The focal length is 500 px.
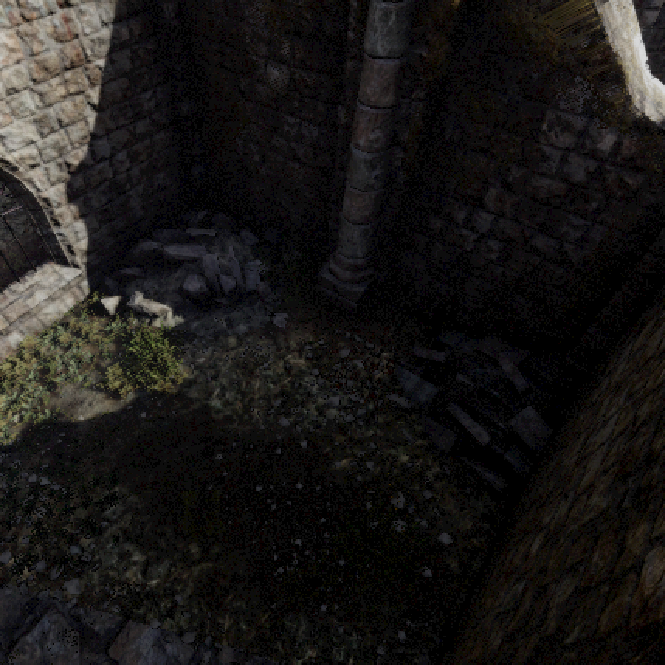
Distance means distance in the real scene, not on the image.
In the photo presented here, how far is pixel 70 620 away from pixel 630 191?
962 cm

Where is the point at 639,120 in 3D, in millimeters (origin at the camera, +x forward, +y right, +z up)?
(6218, 3655, 2544)

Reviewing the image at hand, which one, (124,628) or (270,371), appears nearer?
(124,628)

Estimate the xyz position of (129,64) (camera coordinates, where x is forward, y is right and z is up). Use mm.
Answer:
(8617, -3592, 4704)

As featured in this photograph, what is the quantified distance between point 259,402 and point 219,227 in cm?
439

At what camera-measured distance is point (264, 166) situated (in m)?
9.99

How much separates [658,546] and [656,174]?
524 centimetres

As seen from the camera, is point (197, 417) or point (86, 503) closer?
point (86, 503)

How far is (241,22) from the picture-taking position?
821 cm

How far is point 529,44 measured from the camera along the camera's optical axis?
6261 millimetres

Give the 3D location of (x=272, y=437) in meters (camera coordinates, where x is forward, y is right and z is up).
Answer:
(8.57, -1.08, -1.84)

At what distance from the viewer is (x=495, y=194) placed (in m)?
7.71

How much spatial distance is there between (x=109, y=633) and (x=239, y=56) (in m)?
9.32

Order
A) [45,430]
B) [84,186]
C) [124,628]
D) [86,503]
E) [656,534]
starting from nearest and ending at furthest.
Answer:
[656,534] → [124,628] → [86,503] → [45,430] → [84,186]

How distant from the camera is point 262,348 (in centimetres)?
964

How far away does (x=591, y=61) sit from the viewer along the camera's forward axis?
20.0 feet

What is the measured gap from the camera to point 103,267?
1028 cm

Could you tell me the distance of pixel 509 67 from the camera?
21.6 ft

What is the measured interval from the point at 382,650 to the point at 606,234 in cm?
656

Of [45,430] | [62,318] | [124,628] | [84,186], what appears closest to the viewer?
[124,628]

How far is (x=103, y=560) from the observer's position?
286 inches

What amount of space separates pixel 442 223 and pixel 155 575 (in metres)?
7.17

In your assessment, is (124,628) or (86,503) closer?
(124,628)
